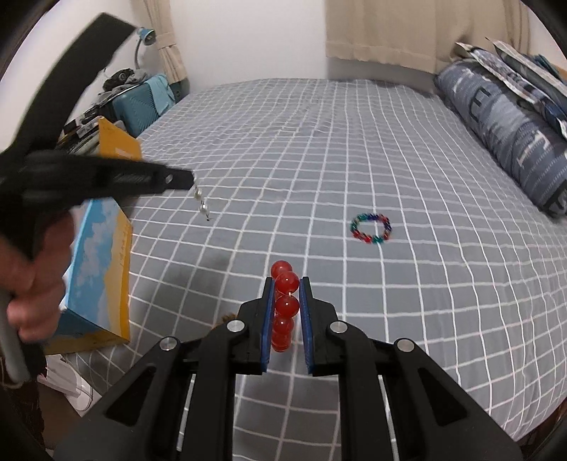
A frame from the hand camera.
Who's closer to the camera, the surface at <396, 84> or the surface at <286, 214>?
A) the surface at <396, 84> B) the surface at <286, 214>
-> B
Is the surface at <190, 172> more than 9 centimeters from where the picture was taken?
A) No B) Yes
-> B
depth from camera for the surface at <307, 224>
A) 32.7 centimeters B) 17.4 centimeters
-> A
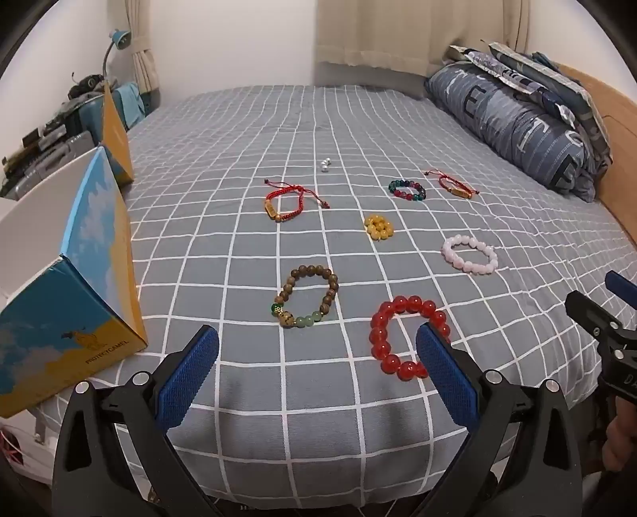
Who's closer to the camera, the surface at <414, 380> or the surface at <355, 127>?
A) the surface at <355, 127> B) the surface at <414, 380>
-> B
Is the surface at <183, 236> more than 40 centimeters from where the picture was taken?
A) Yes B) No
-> B
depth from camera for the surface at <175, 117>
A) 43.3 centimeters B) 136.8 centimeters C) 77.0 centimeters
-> C
